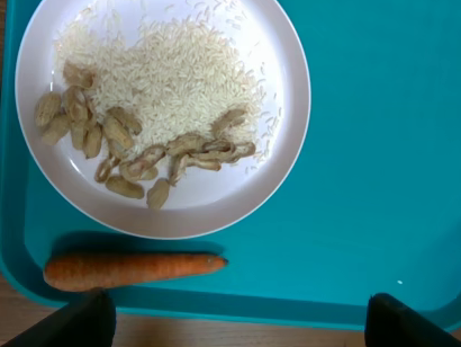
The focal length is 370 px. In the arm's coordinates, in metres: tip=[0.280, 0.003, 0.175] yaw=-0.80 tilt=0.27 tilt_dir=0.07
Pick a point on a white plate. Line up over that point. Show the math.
White plate: at (214, 198)
Going straight down, the gripper lands at: (198, 166)
Gap right in the picture ≈ 0.012 m
Gap up in the picture ≈ -0.027 m
Picture right, in the arm's axes = (cos(yaw), sin(yaw)) = (cos(-0.80), sin(-0.80)) = (0.697, -0.717)
Picture up, in the arm's axes = (-sin(yaw), cos(yaw)) = (0.717, 0.697)
Move = gap right × picture right + gap up × picture up = 0.012 × (0.697, -0.717) + (-0.027) × (0.717, 0.697) = (-0.011, -0.027) m
New position = tip + move = (0.280, 0.003) + (-0.011, -0.027) = (0.269, -0.024) m
Length of the move = √((-0.011)² + (-0.027)²) = 0.029 m
Lined up already (within 0.02 m)? 0.029 ≥ 0.02, so no
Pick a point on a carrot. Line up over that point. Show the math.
Carrot: at (77, 272)
Going straight down, the gripper lands at: (198, 166)
Gap right in the picture ≈ -0.085 m
Gap up in the picture ≈ -0.071 m
Picture right, in the arm's axes = (cos(yaw), sin(yaw)) = (cos(-0.80), sin(-0.80)) = (0.697, -0.717)
Picture up, in the arm's axes = (-sin(yaw), cos(yaw)) = (0.717, 0.697)
Move = gap right × picture right + gap up × picture up = -0.085 × (0.697, -0.717) + (-0.071) × (0.717, 0.697) = (-0.110, 0.011) m
New position = tip + move = (0.280, 0.003) + (-0.110, 0.011) = (0.170, 0.014) m
Length of the move = √((-0.110)² + 0.011²) = 0.111 m
Lined up already (within 0.02 m)? 0.111 ≥ 0.02, so no
